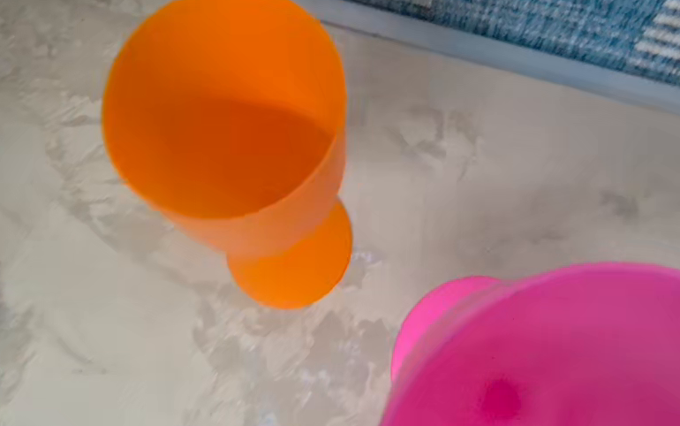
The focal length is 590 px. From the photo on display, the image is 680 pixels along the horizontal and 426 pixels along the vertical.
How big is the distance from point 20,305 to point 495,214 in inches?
11.12

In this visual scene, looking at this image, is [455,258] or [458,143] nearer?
[455,258]

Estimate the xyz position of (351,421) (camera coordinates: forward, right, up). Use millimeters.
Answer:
(328, 7, -103)

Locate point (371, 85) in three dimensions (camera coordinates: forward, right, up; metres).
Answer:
(0.393, 0.022, 0.080)

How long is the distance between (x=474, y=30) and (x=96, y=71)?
26.5 centimetres

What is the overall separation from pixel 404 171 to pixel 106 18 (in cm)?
23.2

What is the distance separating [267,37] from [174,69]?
0.04 m

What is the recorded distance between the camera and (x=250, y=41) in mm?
233

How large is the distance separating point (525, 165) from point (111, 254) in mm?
258

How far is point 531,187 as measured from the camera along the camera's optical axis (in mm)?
366

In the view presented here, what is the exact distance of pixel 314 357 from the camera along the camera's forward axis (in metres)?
0.34

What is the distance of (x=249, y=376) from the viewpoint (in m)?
0.34

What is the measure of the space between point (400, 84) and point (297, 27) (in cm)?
18.6

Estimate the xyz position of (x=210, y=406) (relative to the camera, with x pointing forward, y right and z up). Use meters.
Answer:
(0.333, -0.069, -0.096)

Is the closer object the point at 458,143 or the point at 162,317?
the point at 162,317

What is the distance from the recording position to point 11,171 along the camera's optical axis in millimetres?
381

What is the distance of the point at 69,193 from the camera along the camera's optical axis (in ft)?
1.23

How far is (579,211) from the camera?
36.0 cm

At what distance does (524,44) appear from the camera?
42.1cm

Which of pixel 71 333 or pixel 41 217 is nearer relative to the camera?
pixel 71 333

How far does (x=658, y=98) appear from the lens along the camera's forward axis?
388 millimetres
